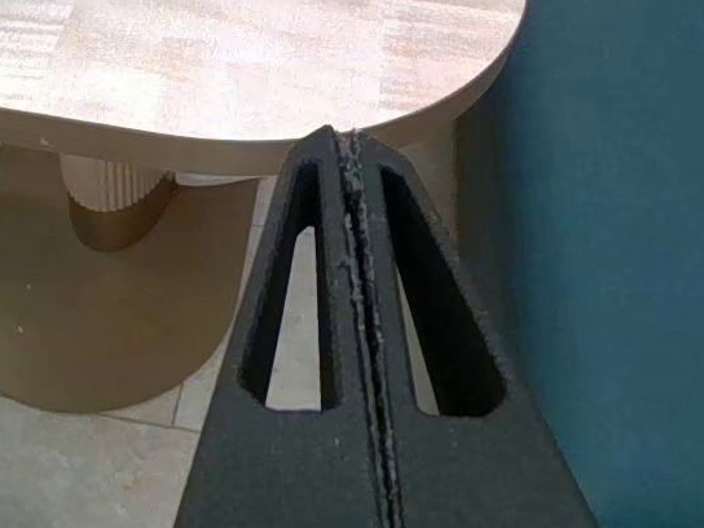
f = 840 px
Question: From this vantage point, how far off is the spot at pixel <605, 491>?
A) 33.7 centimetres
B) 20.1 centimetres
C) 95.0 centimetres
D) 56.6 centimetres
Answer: D

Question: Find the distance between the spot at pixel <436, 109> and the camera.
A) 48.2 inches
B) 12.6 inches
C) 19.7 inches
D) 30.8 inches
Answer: B

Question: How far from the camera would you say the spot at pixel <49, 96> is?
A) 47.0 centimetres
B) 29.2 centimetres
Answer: B

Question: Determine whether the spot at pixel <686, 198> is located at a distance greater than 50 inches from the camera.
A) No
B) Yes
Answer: A

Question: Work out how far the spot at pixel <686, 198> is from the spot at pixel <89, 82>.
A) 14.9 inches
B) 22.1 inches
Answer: B

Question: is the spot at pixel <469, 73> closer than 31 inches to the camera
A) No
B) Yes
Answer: B

